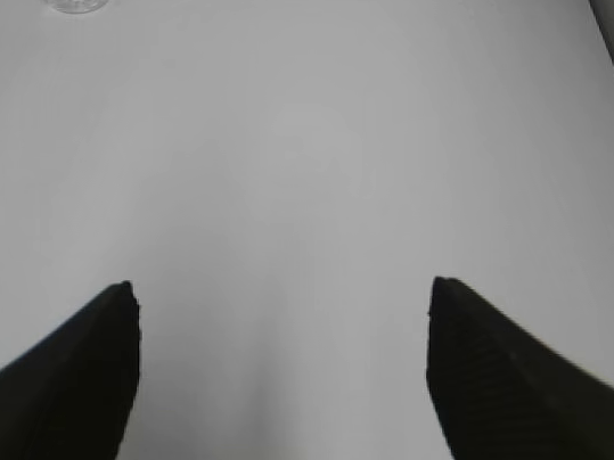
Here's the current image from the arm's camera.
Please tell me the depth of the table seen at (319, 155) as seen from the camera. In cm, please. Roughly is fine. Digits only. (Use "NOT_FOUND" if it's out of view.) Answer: 45
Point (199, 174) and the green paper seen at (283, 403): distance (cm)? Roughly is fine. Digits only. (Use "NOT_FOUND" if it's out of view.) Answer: NOT_FOUND
